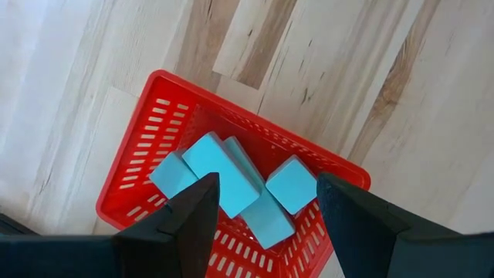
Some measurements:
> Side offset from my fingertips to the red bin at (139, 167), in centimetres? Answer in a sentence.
The side offset from the fingertips to the red bin at (139, 167) works out to 9.4 centimetres to the left.
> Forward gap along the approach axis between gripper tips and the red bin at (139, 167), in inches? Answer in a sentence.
The approach-axis offset between the TCP and the red bin at (139, 167) is 3.0 inches.
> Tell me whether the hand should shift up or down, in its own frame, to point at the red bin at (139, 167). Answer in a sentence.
For pointing at the red bin at (139, 167), the required vertical shift in the tool frame is down.
